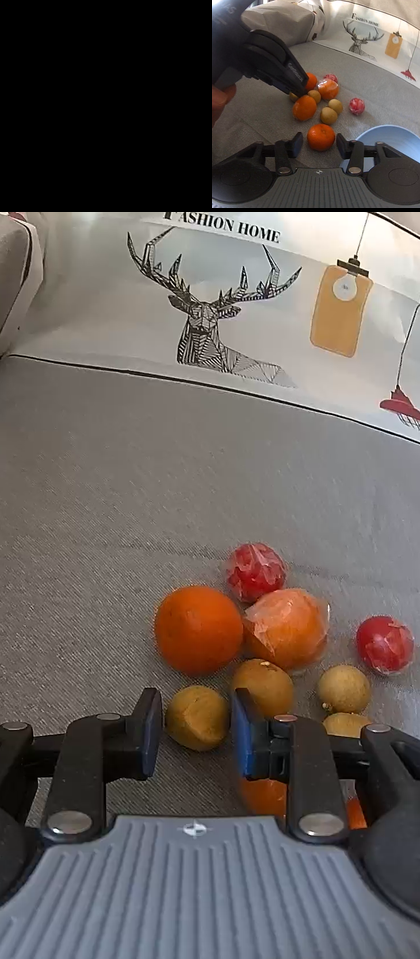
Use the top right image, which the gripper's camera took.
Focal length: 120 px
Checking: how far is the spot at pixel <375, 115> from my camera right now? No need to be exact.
Its depth is about 22 centimetres.

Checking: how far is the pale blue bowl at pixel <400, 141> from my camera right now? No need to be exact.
Its depth is about 16 centimetres.

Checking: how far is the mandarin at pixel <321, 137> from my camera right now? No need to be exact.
Its depth is about 13 centimetres.

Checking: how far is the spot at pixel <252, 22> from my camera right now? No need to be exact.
Its depth is about 21 centimetres.

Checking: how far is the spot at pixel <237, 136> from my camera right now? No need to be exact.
Its depth is about 15 centimetres.

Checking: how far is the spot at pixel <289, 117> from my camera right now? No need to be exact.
Its depth is about 19 centimetres.

